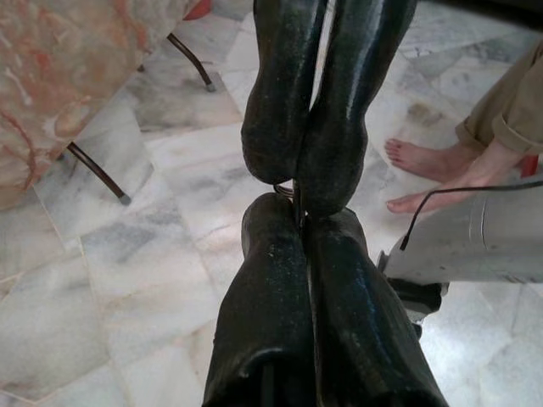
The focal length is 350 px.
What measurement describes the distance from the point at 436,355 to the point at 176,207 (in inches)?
30.69

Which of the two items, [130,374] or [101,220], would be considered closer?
[130,374]

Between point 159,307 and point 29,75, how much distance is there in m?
0.568

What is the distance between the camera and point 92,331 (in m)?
0.827

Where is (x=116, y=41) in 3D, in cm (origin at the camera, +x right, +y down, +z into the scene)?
(-36.3, -37.5, 79.6)

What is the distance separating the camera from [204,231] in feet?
3.059

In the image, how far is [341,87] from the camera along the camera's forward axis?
0.221 feet

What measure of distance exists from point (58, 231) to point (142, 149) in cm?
32.6

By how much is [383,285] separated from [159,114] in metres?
1.150

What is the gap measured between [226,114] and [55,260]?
2.106ft

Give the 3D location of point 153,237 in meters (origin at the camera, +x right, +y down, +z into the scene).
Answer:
(-0.323, 0.095, 0.927)

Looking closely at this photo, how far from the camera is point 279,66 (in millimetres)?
68

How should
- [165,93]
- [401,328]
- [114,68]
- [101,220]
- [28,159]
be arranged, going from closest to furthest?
[401,328] < [28,159] < [114,68] < [101,220] < [165,93]

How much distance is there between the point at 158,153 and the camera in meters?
1.043

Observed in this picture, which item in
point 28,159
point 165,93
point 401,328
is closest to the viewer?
point 401,328

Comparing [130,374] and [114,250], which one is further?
[114,250]

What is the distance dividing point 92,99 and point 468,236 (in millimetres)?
809

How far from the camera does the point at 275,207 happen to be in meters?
0.093

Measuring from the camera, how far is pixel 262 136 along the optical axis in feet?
0.236

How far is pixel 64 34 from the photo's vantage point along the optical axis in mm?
678

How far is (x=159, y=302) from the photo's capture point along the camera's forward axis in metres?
0.853

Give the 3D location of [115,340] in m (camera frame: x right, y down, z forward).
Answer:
(-0.375, 0.329, 0.817)

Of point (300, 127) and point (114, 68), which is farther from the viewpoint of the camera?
point (114, 68)
